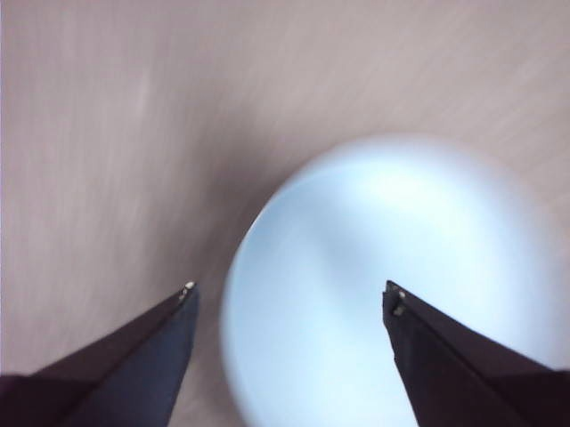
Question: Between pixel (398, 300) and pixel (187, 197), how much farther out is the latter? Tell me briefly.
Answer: 17.2 cm behind.

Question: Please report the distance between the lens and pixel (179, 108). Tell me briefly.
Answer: Looks like 31.2 cm.

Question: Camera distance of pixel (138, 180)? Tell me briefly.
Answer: 29.2 cm, roughly.

